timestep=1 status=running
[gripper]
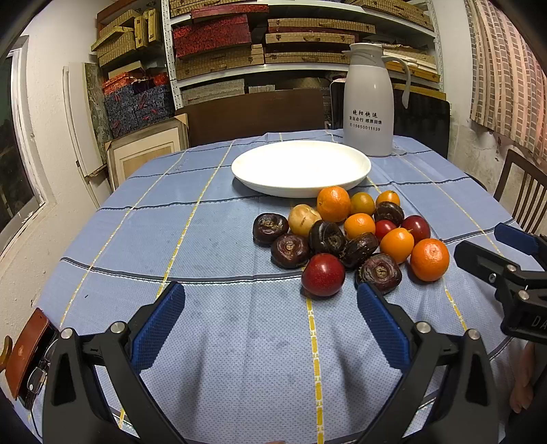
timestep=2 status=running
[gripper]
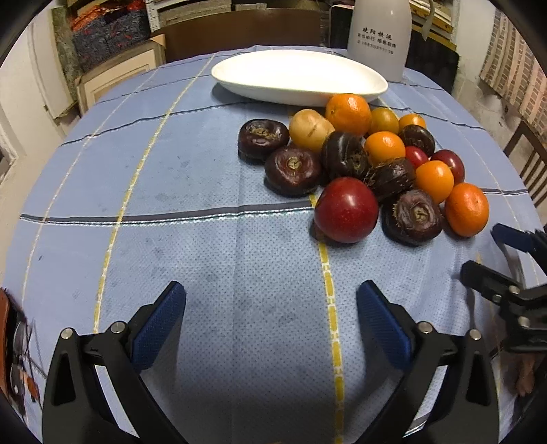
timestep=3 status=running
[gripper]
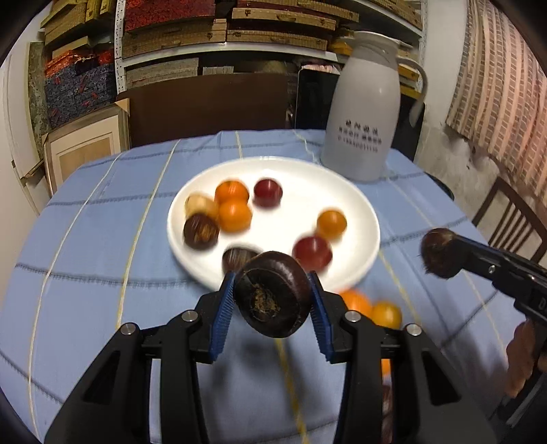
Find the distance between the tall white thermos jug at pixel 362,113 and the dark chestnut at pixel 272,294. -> Approx. 340 mm
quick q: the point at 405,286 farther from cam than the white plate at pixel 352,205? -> No
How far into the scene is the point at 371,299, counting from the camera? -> Approx. 199 mm
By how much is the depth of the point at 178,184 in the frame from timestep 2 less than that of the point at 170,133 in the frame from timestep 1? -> 919 mm
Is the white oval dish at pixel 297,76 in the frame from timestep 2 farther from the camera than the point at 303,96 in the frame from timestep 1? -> No
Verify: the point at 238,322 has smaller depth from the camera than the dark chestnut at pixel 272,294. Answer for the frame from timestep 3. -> No
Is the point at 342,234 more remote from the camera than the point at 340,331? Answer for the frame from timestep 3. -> Yes
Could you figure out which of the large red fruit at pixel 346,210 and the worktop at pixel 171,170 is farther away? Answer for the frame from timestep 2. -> The worktop
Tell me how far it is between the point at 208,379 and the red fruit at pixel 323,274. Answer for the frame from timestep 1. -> Approx. 128 mm
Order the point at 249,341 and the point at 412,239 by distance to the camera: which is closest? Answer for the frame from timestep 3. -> The point at 249,341
